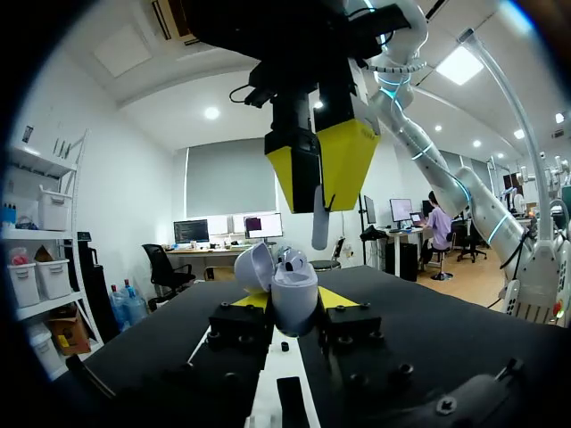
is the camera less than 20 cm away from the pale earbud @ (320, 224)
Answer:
Yes
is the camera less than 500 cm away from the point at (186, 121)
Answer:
Yes
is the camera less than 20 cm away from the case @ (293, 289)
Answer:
Yes
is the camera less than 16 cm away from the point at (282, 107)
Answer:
Yes
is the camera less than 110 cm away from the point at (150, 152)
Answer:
No
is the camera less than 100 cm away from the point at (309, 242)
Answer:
No
